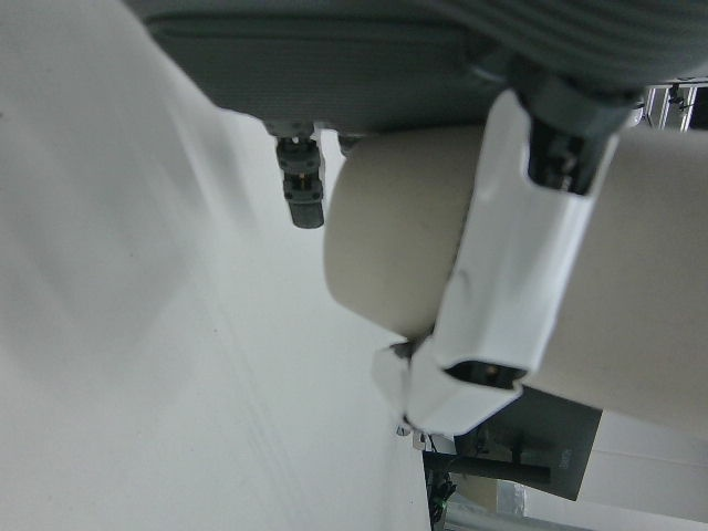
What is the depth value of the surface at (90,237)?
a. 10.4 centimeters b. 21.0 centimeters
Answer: b
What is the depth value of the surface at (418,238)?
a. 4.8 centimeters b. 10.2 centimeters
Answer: b
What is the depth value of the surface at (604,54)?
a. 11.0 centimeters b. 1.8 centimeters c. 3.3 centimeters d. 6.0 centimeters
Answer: d
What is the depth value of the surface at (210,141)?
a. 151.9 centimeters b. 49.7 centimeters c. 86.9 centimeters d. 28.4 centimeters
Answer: d
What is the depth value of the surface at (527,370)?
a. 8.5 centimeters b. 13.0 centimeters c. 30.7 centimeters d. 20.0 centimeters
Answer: a
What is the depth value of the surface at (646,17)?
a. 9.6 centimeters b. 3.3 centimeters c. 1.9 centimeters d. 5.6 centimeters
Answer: d
